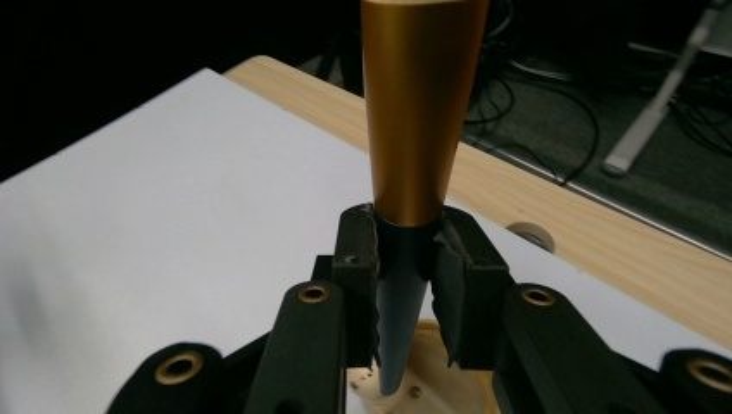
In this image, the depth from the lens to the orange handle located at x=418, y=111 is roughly 7 centimeters.
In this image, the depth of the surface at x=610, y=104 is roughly 139 centimeters.
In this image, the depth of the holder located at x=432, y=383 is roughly 26 centimeters.
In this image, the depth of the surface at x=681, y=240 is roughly 34 centimeters.
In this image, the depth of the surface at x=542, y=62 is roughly 157 centimeters.
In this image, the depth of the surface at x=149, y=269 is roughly 38 centimeters.
